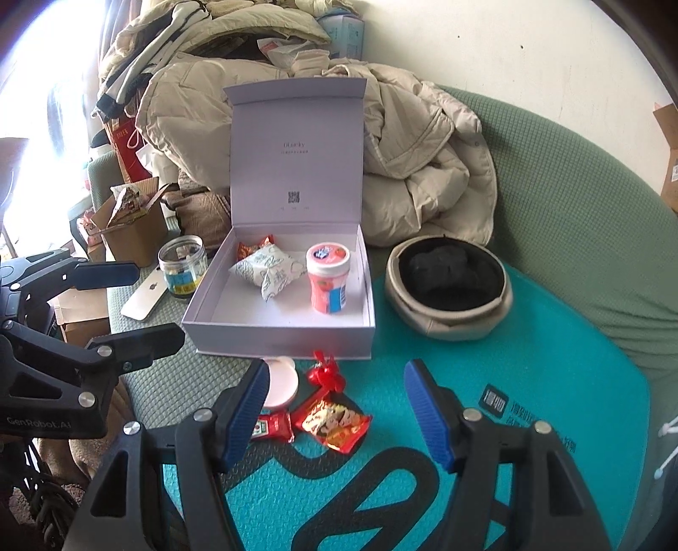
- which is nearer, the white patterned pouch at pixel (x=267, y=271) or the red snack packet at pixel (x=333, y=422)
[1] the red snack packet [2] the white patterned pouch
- 1
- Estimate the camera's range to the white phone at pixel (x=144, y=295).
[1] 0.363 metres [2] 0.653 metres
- 1
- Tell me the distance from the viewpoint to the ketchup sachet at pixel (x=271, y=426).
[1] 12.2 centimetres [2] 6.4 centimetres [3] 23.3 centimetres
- 3
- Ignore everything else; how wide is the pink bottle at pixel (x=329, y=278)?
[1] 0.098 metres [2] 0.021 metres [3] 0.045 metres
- 3
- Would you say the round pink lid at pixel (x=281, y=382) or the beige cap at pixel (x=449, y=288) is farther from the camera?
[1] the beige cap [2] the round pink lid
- 1
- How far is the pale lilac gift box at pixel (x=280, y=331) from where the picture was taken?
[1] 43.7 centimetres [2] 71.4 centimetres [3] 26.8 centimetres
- 3
